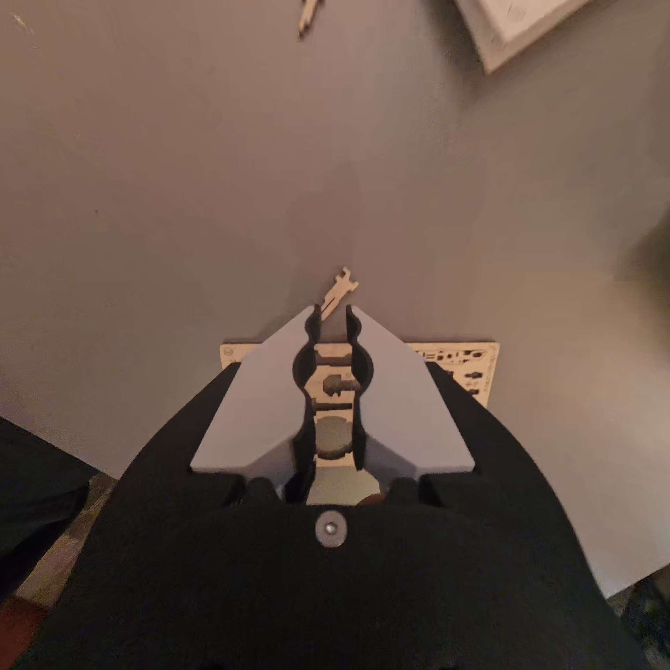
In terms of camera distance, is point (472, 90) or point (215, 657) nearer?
point (215, 657)

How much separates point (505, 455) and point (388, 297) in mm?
107

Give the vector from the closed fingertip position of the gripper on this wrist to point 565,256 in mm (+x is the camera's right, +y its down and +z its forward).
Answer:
(129, -29, 6)

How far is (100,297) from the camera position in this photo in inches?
5.93

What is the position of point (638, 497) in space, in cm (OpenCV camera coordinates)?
(24.4, 13.1, 22.6)

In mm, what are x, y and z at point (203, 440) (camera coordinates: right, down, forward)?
(-32, 26, 68)

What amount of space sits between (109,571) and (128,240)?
0.145 meters

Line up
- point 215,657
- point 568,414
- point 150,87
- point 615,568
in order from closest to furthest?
point 215,657 < point 150,87 < point 568,414 < point 615,568

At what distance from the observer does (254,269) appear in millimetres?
151

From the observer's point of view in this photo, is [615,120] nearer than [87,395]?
Yes

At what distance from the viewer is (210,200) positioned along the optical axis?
13.9cm

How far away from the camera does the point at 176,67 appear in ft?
0.397

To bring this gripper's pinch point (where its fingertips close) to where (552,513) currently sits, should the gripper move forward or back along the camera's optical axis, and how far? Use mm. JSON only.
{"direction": "back", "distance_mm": 97}

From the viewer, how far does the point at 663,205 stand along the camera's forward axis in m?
0.151

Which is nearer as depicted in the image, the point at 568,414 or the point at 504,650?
the point at 504,650

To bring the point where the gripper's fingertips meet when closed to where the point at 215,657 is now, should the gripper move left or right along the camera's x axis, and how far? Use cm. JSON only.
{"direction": "left", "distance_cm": 1.6}

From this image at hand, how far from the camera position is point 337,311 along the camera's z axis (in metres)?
0.162

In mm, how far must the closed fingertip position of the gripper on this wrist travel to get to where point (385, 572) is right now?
120

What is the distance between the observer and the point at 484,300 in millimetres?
164

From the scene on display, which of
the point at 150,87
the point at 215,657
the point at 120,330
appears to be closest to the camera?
the point at 215,657

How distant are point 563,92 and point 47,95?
0.232 m

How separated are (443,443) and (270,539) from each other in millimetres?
44

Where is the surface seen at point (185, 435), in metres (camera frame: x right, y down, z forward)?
(-0.037, 0.025, 0.070)

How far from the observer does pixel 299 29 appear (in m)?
0.117

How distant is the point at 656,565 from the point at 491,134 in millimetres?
395

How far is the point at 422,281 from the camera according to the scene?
158 millimetres

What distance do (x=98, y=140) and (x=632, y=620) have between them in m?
2.699
